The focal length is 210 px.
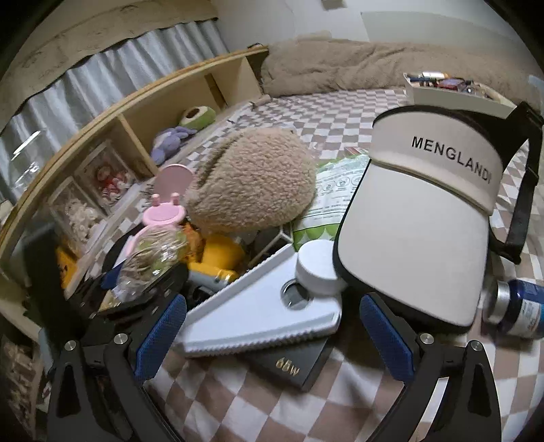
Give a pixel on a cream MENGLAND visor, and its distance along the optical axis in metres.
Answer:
(424, 210), 0.116 metres

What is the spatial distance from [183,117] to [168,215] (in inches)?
28.23

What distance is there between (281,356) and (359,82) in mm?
958

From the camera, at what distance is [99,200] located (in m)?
0.498

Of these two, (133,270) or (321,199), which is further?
(321,199)

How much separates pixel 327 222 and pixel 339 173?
0.077 meters

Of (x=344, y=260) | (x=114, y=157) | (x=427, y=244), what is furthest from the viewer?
(x=114, y=157)

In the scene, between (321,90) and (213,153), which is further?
(321,90)

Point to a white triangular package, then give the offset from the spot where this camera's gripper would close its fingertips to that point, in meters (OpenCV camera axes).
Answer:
(261,316), offset (-0.011, 0.030, 0.033)

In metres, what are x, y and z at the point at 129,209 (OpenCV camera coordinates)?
(-0.421, -0.072, 0.507)

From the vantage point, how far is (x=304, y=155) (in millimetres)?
217

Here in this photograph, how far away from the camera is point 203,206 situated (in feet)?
0.641

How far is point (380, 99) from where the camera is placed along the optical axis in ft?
1.784

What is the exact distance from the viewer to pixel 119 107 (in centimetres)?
40.4

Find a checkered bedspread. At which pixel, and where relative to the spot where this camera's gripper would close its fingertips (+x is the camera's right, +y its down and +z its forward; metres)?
[238, 408], offset (-0.034, 0.127, 0.016)

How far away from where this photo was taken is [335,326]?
13.3 cm

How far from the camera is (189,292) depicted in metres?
0.182

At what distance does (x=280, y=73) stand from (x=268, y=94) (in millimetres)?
125

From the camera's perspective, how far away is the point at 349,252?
0.490ft

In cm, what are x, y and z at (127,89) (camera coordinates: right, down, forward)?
(-65.9, -65.0, 60.1)

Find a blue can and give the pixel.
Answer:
(520,305)
